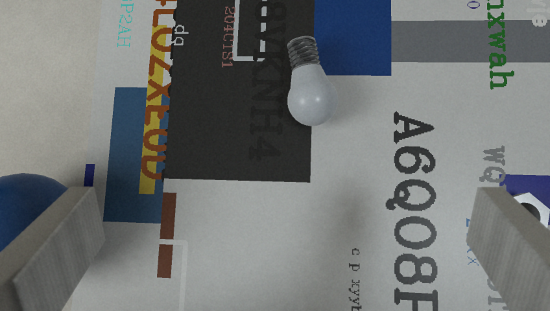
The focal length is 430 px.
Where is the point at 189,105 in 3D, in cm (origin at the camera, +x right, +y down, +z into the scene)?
(-3.6, -2.1, 18.4)

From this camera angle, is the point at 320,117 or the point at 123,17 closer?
the point at 320,117

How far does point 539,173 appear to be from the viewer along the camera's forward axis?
6.58 inches

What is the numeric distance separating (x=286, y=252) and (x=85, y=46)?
0.419ft

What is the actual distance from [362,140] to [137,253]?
103 millimetres

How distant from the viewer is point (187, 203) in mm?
178

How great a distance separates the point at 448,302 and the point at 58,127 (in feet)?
0.579

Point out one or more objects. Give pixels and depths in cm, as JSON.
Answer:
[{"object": "bulb", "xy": [309, 85], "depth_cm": 16.1}]

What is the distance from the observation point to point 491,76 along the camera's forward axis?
17.4 cm

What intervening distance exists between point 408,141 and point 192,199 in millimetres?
91

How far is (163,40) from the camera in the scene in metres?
0.189

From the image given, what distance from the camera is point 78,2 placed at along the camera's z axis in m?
0.197

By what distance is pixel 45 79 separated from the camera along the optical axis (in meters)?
0.192

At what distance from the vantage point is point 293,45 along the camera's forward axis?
16.8 centimetres

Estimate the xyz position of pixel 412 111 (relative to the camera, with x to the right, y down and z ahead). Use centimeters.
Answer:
(5.6, -1.8, 17.5)

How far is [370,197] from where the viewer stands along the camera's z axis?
17.2 cm
